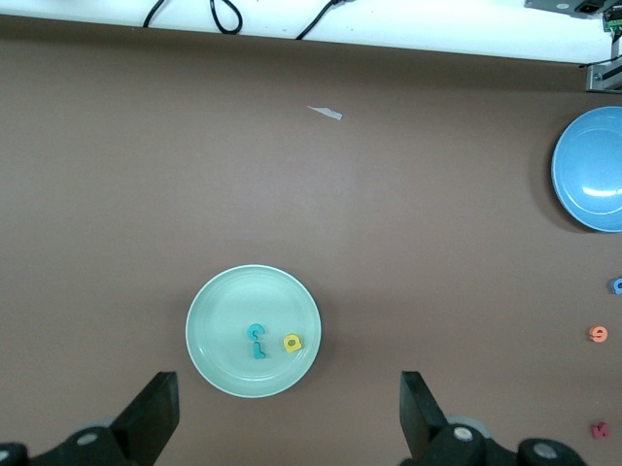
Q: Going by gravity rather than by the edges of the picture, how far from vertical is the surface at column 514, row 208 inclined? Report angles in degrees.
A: ~90°
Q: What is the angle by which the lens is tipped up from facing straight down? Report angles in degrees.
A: ~2°
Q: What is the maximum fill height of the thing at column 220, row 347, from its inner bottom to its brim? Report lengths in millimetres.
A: ~21 mm
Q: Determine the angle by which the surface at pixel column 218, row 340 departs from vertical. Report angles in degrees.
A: ~83°
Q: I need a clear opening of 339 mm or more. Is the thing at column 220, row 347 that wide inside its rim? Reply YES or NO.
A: NO
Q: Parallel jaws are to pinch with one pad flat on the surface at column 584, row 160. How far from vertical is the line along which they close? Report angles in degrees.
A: ~2°
